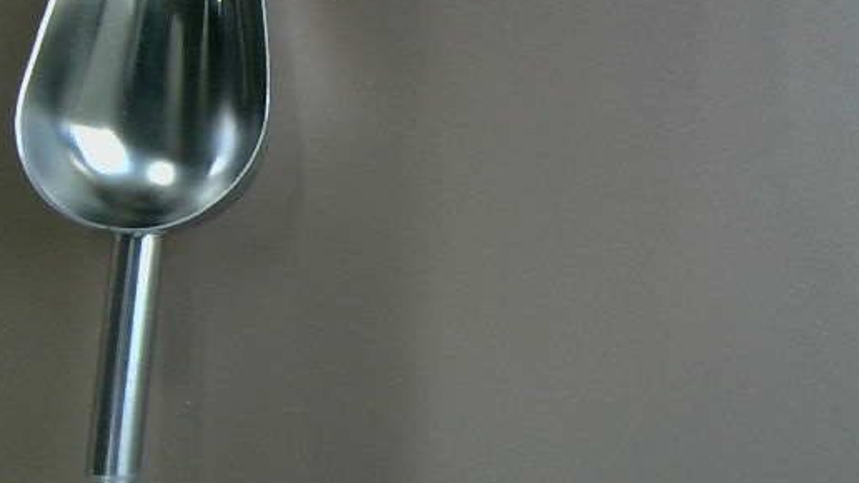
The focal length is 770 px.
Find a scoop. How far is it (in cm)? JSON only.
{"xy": [143, 92], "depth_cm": 31.3}
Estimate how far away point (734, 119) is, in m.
0.329
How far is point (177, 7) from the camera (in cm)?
31.6
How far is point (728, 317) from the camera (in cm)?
33.3
